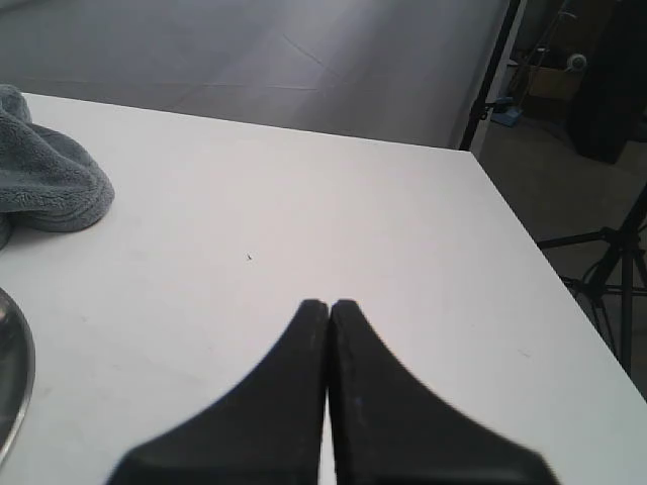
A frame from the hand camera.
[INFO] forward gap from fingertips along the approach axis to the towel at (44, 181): 293mm.
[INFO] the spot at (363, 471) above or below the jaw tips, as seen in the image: Below.
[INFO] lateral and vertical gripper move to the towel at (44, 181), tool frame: 222mm left, then 36mm down.
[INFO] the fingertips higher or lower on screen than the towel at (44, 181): Lower.
